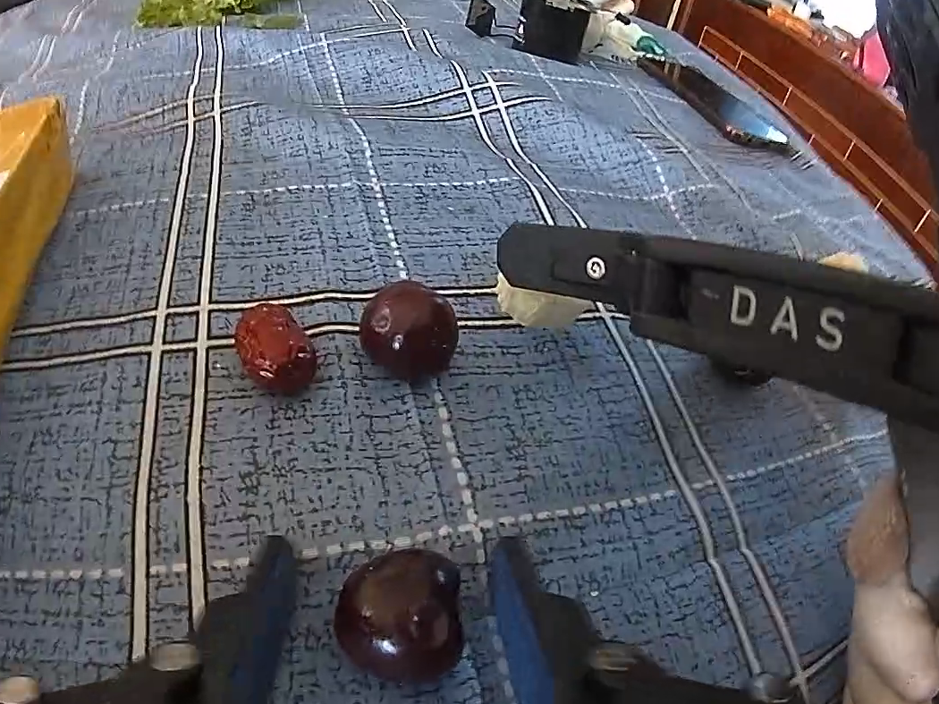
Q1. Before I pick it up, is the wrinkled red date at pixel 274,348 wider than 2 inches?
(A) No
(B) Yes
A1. A

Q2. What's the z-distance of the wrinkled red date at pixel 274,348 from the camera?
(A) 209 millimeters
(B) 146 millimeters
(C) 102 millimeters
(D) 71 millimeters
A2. B

